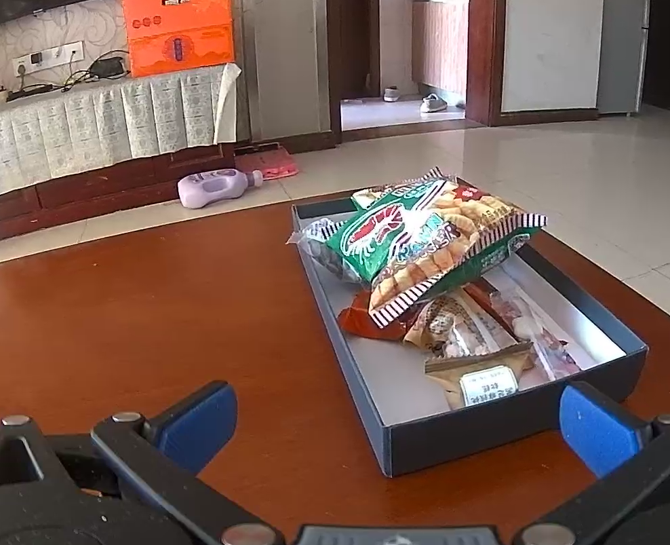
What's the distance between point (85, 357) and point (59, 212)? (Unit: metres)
It comes to 1.78m.
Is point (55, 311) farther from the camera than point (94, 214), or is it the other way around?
Farther: point (94, 214)
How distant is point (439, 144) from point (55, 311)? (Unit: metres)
2.26m
